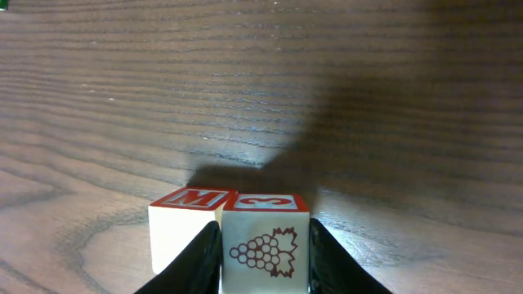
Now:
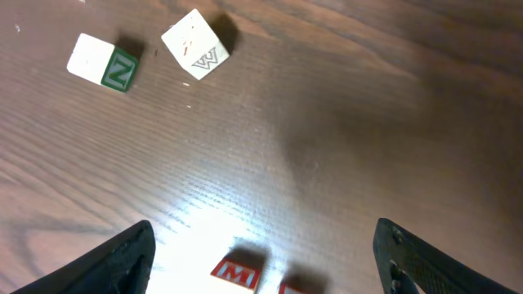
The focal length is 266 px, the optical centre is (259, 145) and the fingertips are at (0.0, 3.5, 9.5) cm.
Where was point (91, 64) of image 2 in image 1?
out of view
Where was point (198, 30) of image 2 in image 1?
out of view
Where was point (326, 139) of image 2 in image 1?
out of view
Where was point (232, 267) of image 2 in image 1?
[193, 193]
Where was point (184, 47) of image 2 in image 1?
out of view
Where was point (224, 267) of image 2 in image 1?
[179, 194]
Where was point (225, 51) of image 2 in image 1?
out of view
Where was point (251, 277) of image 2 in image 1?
[218, 197]
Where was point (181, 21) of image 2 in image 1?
out of view
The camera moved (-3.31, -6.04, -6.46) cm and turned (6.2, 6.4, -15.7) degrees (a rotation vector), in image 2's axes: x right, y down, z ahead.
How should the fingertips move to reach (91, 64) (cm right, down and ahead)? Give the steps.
Same point in image 1: out of view, so can't triangulate
Estimated depth: about 18.8 cm
Right of the camera = (x - centre x) * depth / focal length = (91 - 259) * 18.8 / 266 = -11.9 cm
Down from the camera = (y - centre y) * depth / focal length = (64 - 145) * 18.8 / 266 = -5.7 cm
Offset = (right, down, depth) - fingertips = (-11.9, -5.7, 18.8) - (0.0, 3.5, 9.5) = (-11.9, -9.2, 9.3) cm
If I closed now, would that point be between the fingertips? no
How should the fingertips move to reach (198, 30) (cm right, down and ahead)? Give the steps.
Same point in image 1: out of view, so can't triangulate
Estimated depth: about 17.6 cm
Right of the camera = (x - centre x) * depth / focal length = (198 - 259) * 17.6 / 266 = -4.0 cm
Down from the camera = (y - centre y) * depth / focal length = (30 - 145) * 17.6 / 266 = -7.6 cm
Offset = (right, down, depth) - fingertips = (-4.0, -7.6, 17.6) - (0.0, 3.5, 9.5) = (-4.0, -11.1, 8.1) cm
If I closed now, would that point be between the fingertips? no
